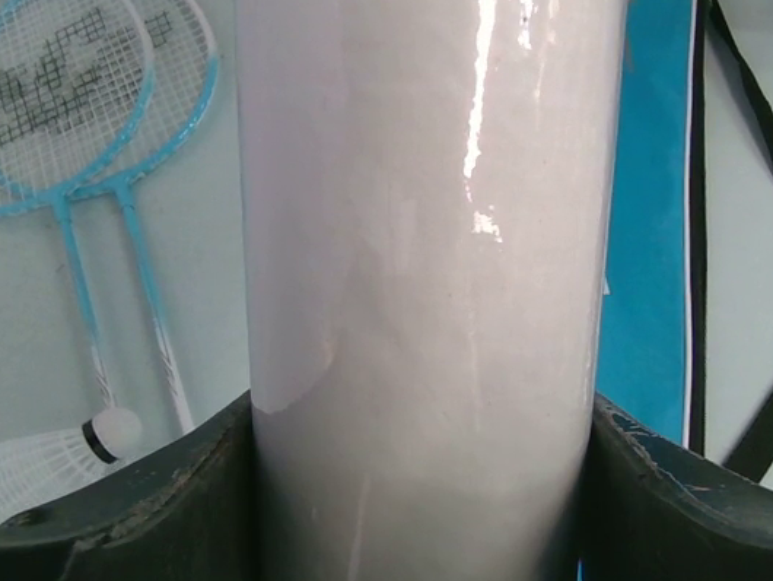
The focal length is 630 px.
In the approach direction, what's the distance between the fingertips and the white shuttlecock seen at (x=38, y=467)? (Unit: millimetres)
62
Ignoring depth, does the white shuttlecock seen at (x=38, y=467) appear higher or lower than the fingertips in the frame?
Lower.
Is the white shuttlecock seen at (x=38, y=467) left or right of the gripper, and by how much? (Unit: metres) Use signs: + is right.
-0.197
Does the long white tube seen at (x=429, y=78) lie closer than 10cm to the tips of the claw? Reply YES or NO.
YES.
